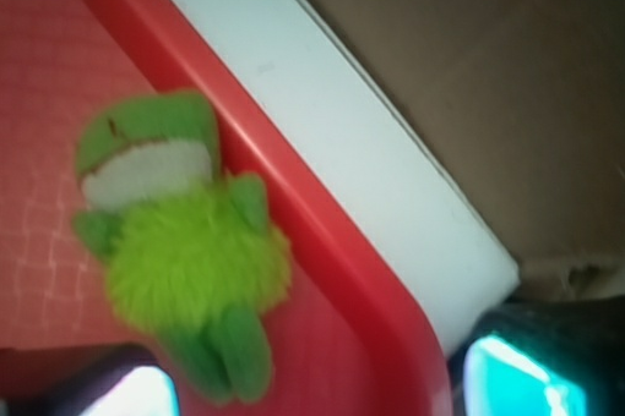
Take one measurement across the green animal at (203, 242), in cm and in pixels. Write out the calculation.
Real size ≈ 3.9 cm
Opposite edges: (108, 292), (267, 210)
Size in the image = sqrt((267 - 108)^2 + (292 - 210)^2) = 179 px
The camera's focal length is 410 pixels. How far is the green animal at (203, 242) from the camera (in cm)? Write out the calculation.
Depth = focal length * real size / size in the image = 410 * 3.9 / 179 = 8.9 cm
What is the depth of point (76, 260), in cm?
11.0
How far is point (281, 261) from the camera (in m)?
0.097
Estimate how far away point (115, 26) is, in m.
0.113
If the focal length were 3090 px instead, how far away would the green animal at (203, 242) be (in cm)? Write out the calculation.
Depth = focal length * real size / size in the image = 3090 * 3.9 / 179 = 67.3 cm
